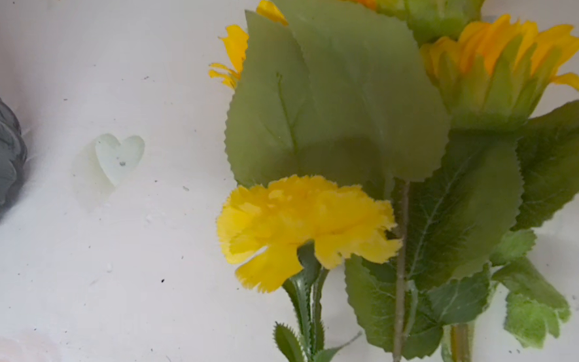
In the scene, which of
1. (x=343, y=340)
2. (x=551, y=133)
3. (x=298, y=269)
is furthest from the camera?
(x=343, y=340)

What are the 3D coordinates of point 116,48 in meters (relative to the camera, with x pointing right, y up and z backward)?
(-0.119, 0.081, -0.309)

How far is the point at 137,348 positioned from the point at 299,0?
7.60 inches

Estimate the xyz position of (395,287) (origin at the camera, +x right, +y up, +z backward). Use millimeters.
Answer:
(50, -48, -208)

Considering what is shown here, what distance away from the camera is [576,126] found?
216mm

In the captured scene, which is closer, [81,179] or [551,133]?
[551,133]

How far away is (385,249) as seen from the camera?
19.7cm

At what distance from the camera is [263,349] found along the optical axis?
0.797ft

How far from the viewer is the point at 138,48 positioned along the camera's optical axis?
0.308m

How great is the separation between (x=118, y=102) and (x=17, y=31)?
0.313 ft

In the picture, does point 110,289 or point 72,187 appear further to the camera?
point 72,187

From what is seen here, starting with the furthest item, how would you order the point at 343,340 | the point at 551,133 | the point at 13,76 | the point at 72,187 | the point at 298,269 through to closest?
the point at 13,76, the point at 72,187, the point at 343,340, the point at 551,133, the point at 298,269

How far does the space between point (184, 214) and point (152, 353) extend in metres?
0.081

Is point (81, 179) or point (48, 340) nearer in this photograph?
point (48, 340)

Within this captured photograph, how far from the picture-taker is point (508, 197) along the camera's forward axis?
0.192 metres

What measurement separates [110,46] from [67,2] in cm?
4.8

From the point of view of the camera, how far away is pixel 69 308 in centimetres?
25.5

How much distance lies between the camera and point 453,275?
182 millimetres

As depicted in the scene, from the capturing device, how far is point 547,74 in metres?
0.215

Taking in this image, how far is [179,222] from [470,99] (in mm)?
169

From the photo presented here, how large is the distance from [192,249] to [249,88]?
3.85 inches

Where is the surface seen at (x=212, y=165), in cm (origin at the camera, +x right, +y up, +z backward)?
(-4.9, 0.7, -28.0)

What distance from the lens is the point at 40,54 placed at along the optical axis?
1.021 ft
